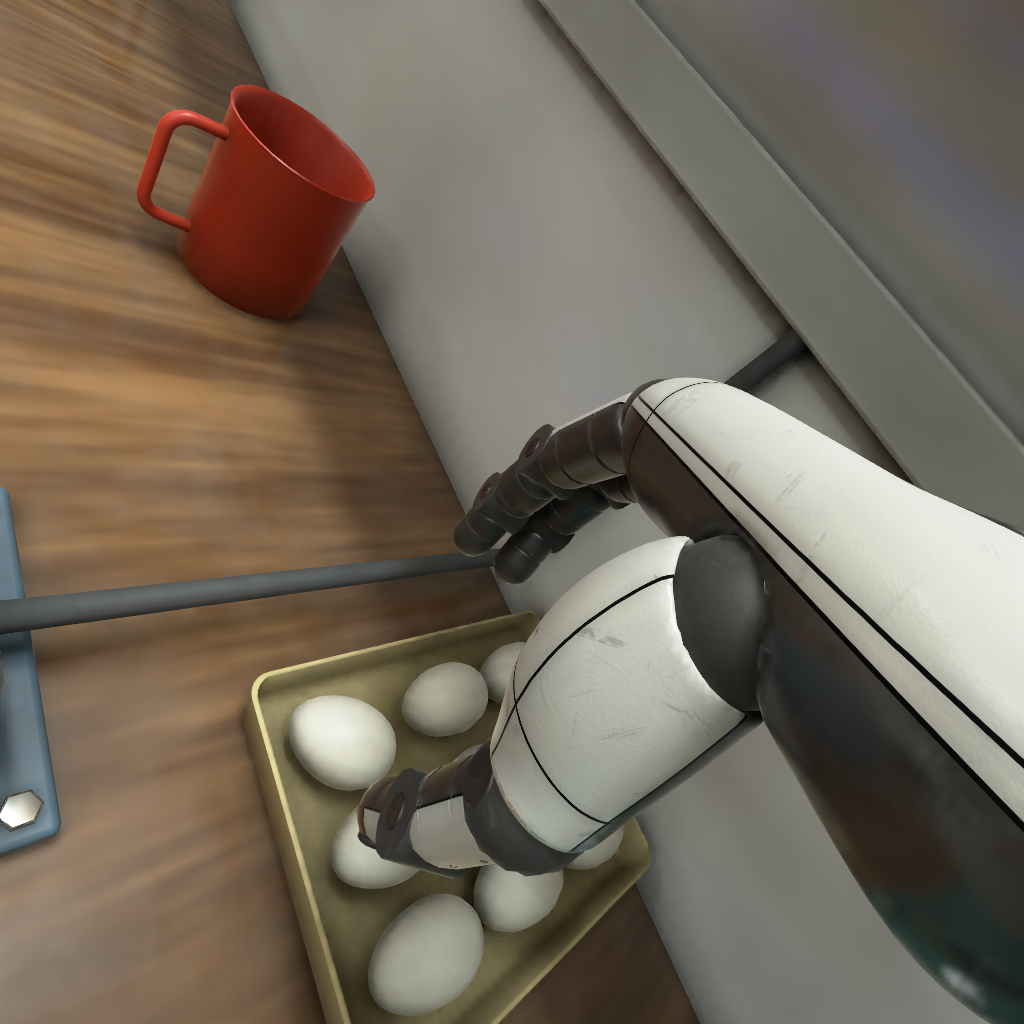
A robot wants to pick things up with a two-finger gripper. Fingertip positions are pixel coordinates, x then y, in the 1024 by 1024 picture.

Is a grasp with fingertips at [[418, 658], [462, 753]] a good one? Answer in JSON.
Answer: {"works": true}

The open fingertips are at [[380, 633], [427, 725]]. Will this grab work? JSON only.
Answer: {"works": false, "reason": "finger_hits_object"}

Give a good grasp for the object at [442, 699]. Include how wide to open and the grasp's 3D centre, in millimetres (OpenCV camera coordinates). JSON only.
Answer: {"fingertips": [[408, 663], [458, 756]], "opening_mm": 66, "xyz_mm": [-51, 127, 378]}

